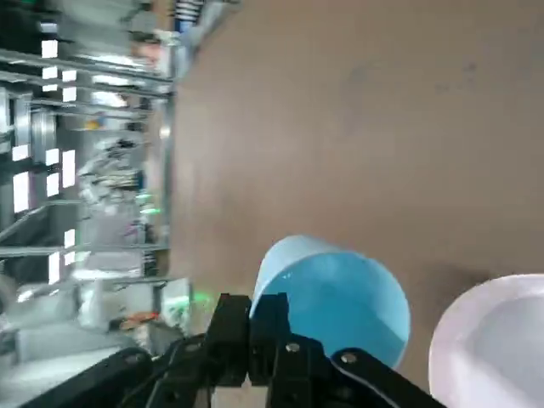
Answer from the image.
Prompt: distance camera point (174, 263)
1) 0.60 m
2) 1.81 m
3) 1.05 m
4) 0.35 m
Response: 2

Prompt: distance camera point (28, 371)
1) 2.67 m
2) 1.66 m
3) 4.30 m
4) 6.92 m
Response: 3

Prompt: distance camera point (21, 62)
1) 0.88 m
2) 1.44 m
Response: 2

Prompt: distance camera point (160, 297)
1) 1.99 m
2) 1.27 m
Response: 2

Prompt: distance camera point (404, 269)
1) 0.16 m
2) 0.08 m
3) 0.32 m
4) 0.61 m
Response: 3

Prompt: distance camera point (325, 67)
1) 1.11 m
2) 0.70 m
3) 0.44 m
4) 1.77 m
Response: 3

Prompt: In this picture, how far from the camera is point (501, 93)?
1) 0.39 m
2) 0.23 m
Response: 2

